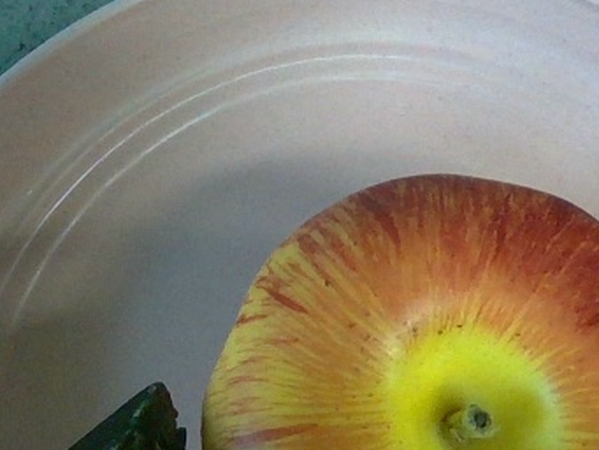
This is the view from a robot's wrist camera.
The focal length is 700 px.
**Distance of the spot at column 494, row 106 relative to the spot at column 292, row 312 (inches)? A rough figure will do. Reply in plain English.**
The spot at column 292, row 312 and the spot at column 494, row 106 sit about 4 in from each other.

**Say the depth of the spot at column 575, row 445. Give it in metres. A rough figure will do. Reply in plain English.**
The range from the camera to the spot at column 575, row 445 is 0.08 m.

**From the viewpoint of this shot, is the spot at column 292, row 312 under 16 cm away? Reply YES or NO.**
YES

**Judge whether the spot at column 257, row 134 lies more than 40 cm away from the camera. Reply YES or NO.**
NO

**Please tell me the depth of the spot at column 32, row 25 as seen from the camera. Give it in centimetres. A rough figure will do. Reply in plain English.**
The spot at column 32, row 25 has a depth from the camera of 19 cm.

